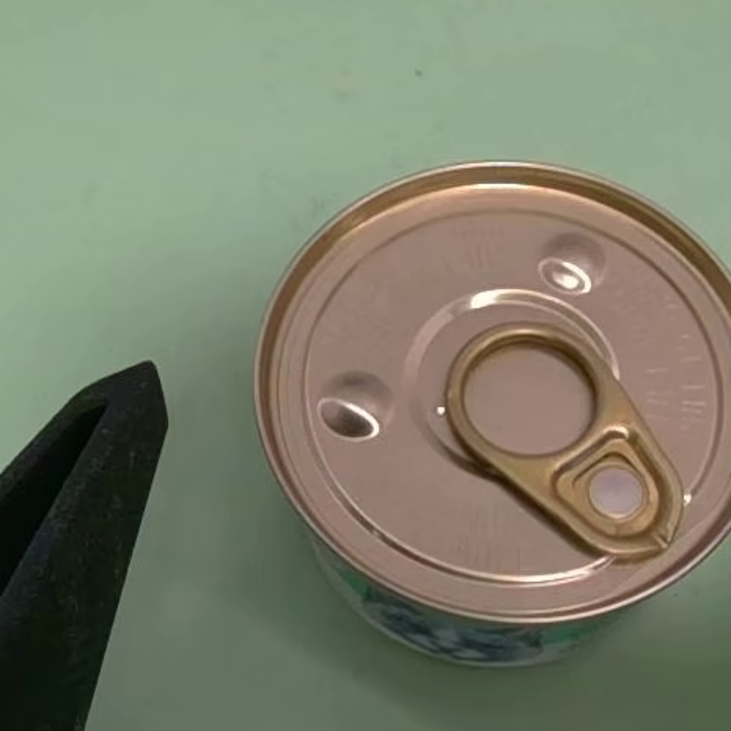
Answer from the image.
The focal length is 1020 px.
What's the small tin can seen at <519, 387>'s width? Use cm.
6.7 cm.
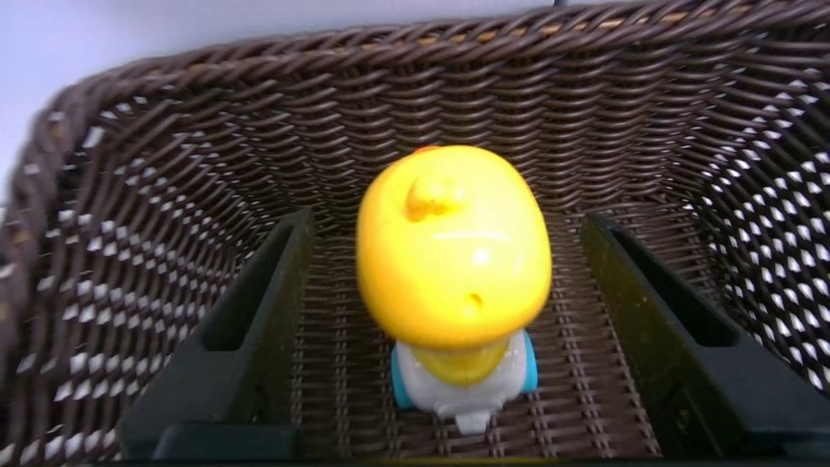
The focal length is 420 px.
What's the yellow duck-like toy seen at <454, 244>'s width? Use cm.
4.5 cm.
